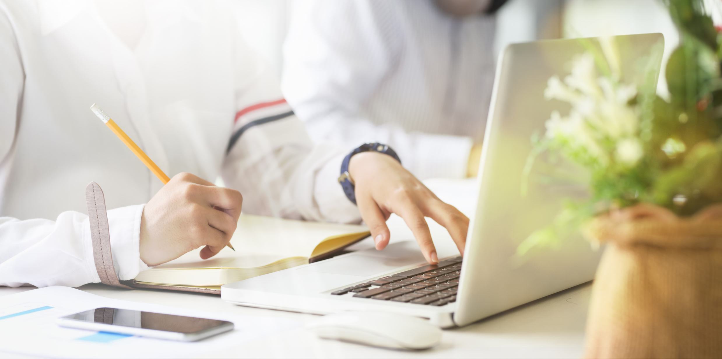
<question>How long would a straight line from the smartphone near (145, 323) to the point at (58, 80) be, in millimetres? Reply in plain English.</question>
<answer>It's about 504 mm.</answer>
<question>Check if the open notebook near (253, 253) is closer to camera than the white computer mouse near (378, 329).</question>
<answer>no</answer>
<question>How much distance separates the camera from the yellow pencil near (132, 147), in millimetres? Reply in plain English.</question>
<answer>844 mm.</answer>
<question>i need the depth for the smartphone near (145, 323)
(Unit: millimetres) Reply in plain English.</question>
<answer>644 mm.</answer>
